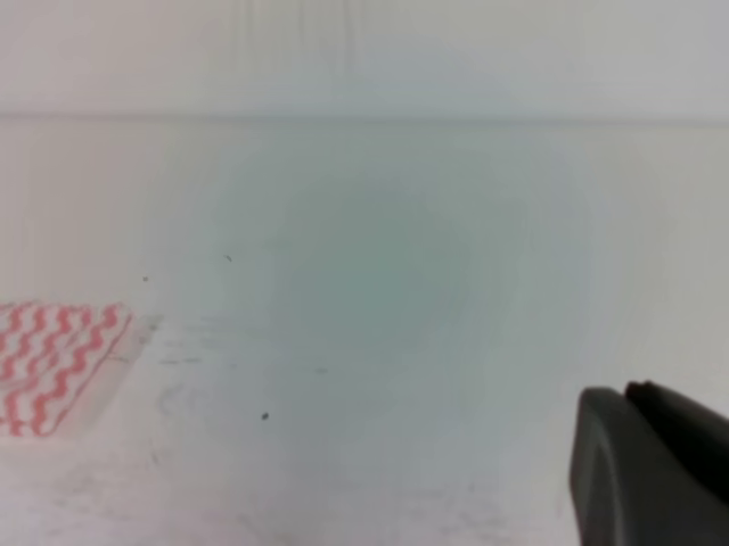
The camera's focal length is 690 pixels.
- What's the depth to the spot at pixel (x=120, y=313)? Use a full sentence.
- The image puts the spot at pixel (x=120, y=313) at a depth of 0.429 meters.
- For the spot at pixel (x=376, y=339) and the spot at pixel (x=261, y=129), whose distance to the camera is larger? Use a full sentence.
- Between the spot at pixel (x=376, y=339) and the spot at pixel (x=261, y=129), the object deeper in the scene is the spot at pixel (x=261, y=129).
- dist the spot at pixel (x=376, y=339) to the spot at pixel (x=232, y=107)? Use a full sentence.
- Measured in 3D, the distance from the spot at pixel (x=376, y=339) to the spot at pixel (x=232, y=107) is 0.427 meters.
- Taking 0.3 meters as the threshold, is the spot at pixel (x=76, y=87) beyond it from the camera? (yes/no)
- yes
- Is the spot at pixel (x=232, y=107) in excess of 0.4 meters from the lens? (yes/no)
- yes
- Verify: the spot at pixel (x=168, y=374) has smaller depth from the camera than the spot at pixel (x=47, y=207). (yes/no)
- yes
